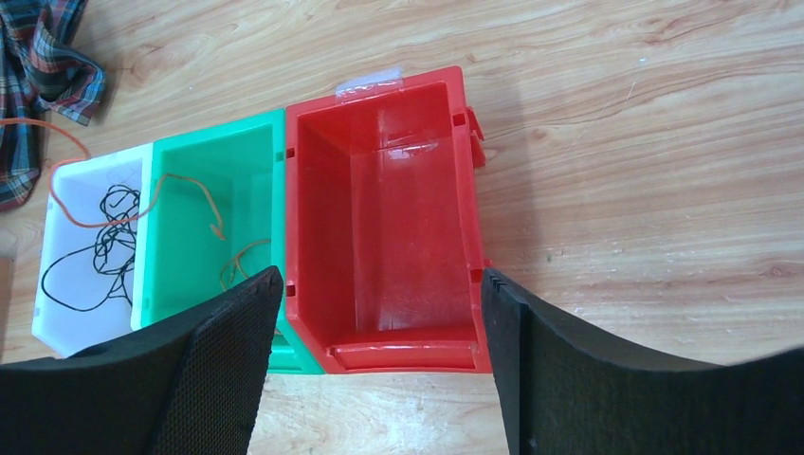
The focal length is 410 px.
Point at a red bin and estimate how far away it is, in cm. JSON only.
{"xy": [386, 261], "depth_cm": 31.3}
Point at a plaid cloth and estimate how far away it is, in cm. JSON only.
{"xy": [51, 80], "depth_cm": 46.5}
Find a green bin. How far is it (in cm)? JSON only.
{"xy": [227, 155], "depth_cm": 32.2}
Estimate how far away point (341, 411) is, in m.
0.31
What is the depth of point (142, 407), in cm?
6.8
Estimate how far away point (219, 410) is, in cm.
9.7
